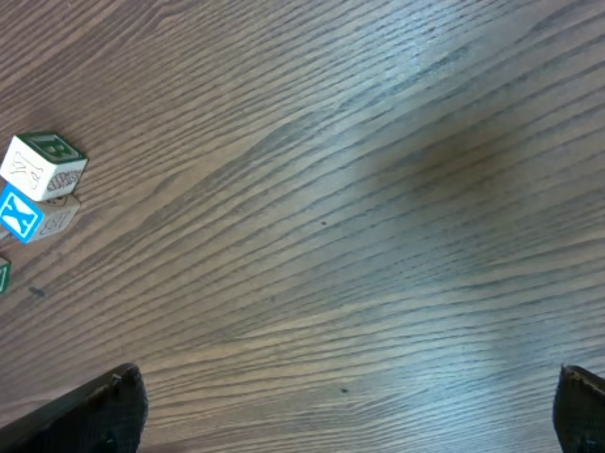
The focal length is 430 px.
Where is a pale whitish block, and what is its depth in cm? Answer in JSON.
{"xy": [42, 169], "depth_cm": 25.4}
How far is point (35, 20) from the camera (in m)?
0.26
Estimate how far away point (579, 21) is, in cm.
20.3
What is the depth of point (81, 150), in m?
0.28
